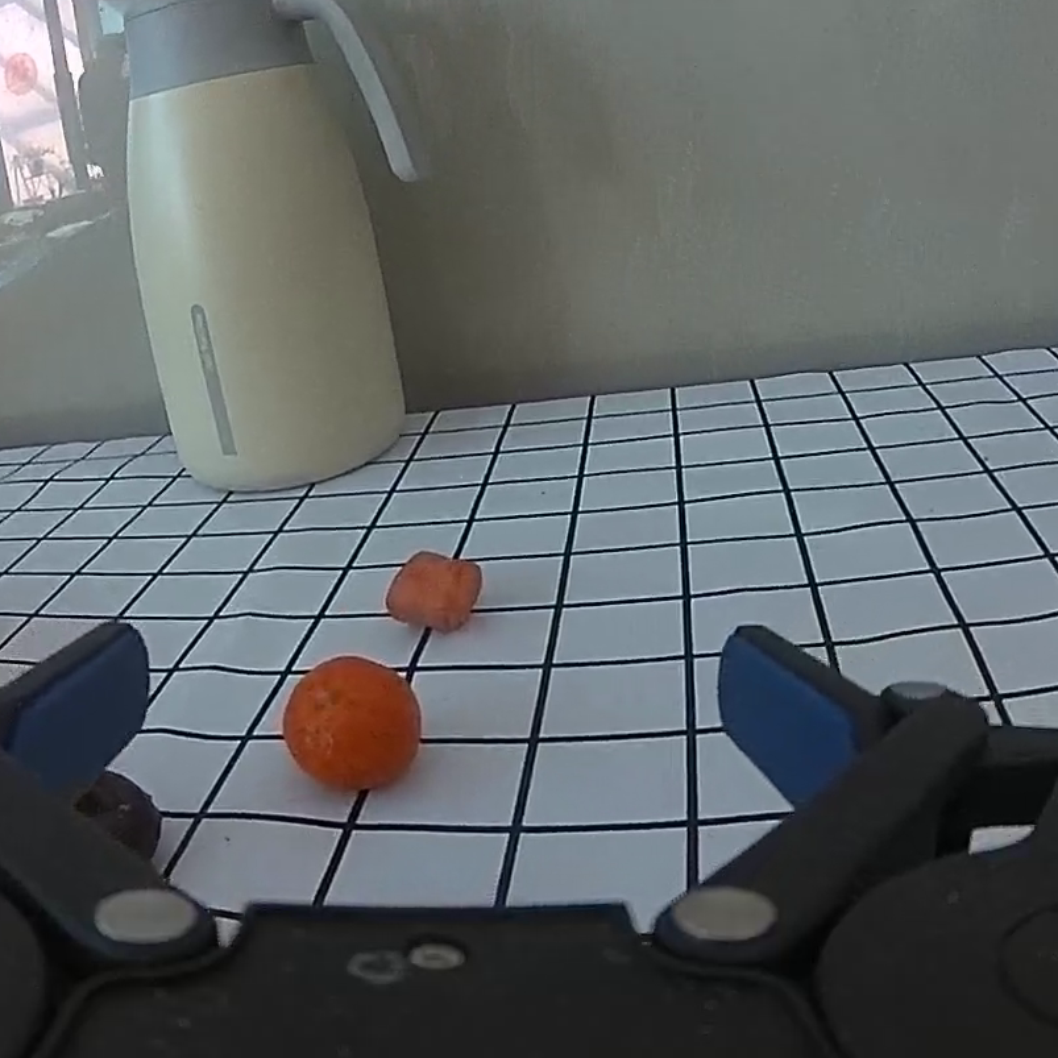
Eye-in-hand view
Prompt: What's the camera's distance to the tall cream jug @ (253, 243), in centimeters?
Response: 47.5 cm

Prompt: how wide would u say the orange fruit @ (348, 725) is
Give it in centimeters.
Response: 3.9 cm

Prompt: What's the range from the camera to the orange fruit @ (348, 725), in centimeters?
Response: 25.9 cm

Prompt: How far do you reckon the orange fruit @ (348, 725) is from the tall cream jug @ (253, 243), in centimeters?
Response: 28.1 cm

